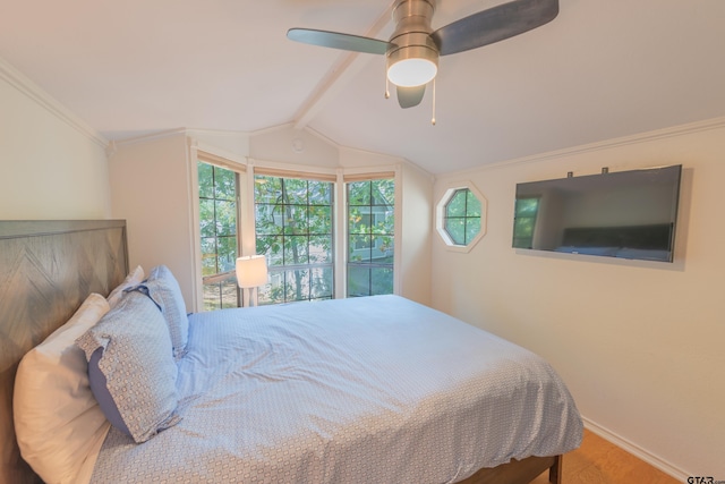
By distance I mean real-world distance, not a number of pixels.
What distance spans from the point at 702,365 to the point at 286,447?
2.20 metres

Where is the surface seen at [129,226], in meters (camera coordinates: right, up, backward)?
(-1.82, 0.12, -2.26)

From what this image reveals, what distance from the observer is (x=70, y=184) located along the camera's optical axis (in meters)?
1.62

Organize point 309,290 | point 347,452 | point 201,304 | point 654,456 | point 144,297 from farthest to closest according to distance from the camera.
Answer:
point 309,290 > point 201,304 > point 654,456 > point 144,297 > point 347,452

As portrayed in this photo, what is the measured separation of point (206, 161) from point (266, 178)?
2.37 ft

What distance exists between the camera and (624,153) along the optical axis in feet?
6.08

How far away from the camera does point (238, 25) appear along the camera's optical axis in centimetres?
132

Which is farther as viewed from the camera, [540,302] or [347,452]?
[540,302]

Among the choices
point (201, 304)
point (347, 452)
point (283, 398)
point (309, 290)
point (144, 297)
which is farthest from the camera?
point (309, 290)

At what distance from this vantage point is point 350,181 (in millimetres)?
3539

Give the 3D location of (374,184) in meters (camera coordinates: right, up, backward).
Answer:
(0.15, 0.71, -3.54)

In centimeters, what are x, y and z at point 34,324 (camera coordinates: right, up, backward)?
(-118, -30, -104)

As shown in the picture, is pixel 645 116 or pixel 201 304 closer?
pixel 645 116

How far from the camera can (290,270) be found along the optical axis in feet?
11.4

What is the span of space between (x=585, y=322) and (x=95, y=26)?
3.11m

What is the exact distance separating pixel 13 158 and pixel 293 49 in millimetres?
1348

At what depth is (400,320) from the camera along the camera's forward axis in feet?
6.75

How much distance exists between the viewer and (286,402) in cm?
116

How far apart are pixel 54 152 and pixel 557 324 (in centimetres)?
336

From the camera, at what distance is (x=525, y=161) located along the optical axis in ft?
7.97

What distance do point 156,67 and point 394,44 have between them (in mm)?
1183

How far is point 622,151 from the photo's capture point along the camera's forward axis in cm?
186

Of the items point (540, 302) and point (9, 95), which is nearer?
point (9, 95)
